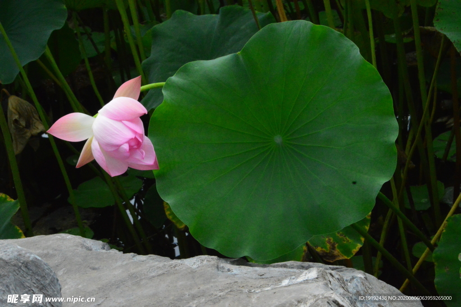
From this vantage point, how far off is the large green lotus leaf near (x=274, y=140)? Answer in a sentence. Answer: The estimated depth of the large green lotus leaf near (x=274, y=140) from the camera is 0.849 m.
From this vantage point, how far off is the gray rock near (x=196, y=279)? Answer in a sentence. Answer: The estimated depth of the gray rock near (x=196, y=279) from the camera is 0.818 m.
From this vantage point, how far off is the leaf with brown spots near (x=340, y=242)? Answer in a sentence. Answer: The estimated depth of the leaf with brown spots near (x=340, y=242) from the camera is 1.049 m.
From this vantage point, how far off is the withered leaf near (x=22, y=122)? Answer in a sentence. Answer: The estimated depth of the withered leaf near (x=22, y=122) from the camera is 1.271 m.
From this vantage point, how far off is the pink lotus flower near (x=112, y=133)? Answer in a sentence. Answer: The estimated depth of the pink lotus flower near (x=112, y=133) from the camera is 0.712 m.
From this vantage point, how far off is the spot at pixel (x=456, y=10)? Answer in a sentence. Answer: The estimated depth of the spot at pixel (x=456, y=10) from the camera is 1.052 m.
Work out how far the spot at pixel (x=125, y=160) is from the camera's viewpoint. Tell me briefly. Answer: The depth of the spot at pixel (x=125, y=160) is 0.725 m.
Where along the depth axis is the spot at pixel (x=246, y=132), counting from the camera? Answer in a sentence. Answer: Measured from the camera, the spot at pixel (x=246, y=132) is 0.848 m away.
